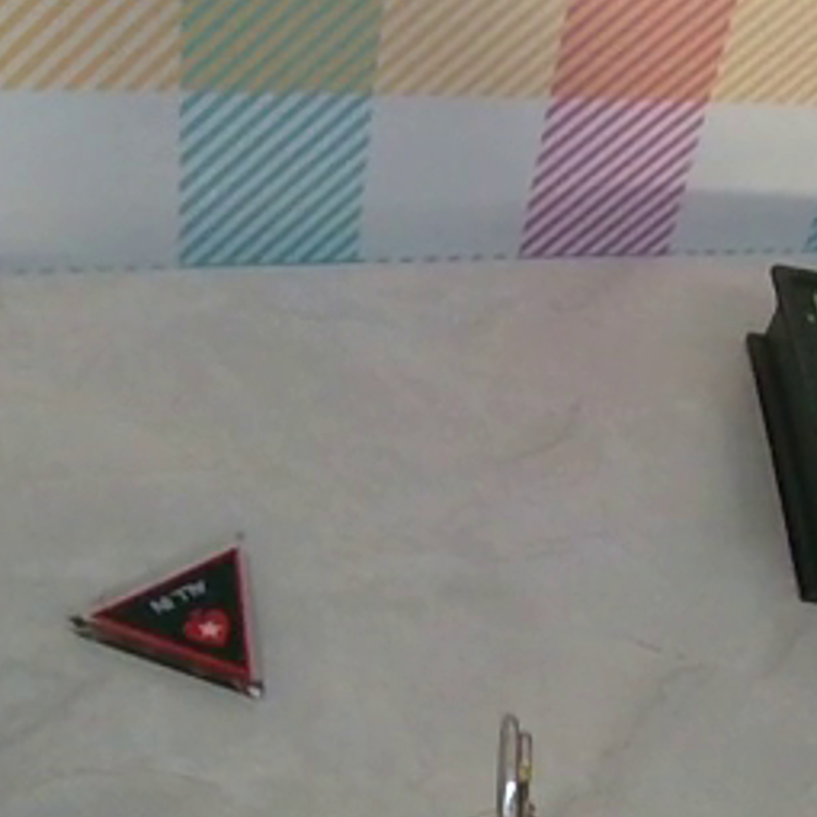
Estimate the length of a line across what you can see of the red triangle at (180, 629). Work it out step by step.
Real size: about 5.0 cm
Edges: (100, 641), (252, 619)
Apparent size = sqrt((252 - 100)^2 + (641 - 619)^2) = 154 px
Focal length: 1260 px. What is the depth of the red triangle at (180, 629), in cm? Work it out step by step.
Distance from the camera = focal length * real size / apparent size = 1260 * 5.0 / 154 = 40.9 cm
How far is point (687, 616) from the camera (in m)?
0.471
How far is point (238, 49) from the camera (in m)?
0.546
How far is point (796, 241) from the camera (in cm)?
71.8
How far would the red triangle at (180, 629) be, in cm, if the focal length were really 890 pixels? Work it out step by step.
Distance from the camera = focal length * real size / apparent size = 890 * 5.0 / 154 = 28.9 cm
